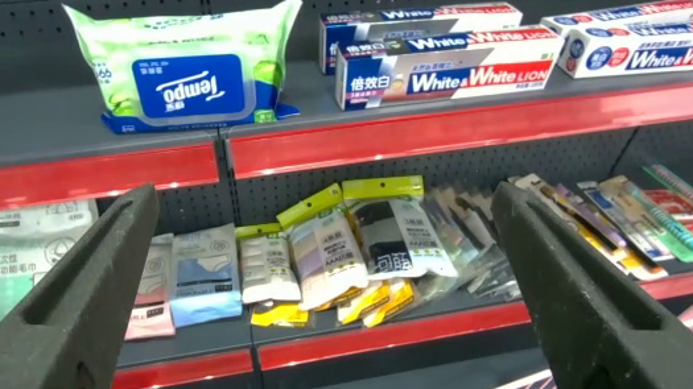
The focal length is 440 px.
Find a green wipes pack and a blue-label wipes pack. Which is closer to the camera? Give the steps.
Green wipes pack: pixel (189, 69), depth ≈ 39.0 cm
Blue-label wipes pack: pixel (206, 290), depth ≈ 75.1 cm
Depths: 39.0 < 75.1
Closer: green wipes pack
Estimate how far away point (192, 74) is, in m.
0.394
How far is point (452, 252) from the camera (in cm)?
75.0
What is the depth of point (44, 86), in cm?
52.1
